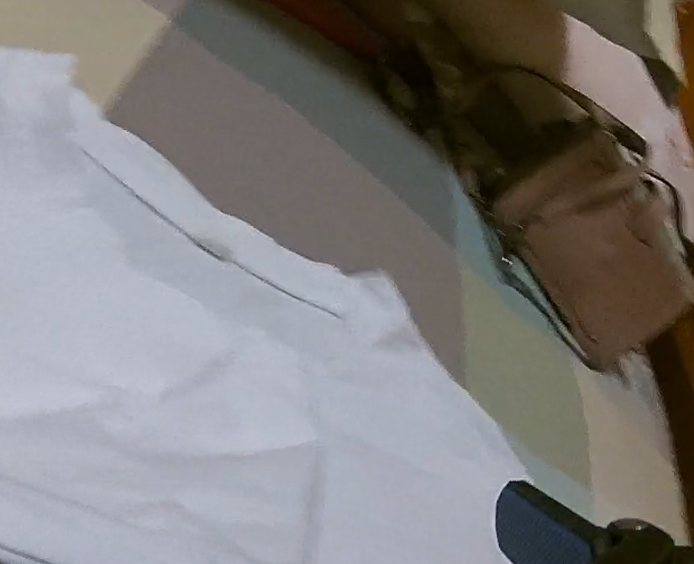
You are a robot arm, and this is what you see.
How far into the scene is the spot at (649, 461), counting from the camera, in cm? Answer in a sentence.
The spot at (649, 461) is at a depth of 59 centimeters.
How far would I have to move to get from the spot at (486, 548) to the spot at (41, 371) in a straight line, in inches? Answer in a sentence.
The segment joining the spot at (486, 548) and the spot at (41, 371) has a length of 9 inches.
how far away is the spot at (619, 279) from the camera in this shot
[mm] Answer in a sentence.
Relative to the camera, the spot at (619, 279) sits at a depth of 534 millimeters.
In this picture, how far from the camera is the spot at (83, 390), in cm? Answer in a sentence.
From where the picture was taken, the spot at (83, 390) is about 17 centimeters away.
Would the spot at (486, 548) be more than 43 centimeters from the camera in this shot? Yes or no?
no
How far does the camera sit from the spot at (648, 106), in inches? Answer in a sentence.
Looking through the camera, the spot at (648, 106) is about 26 inches away.
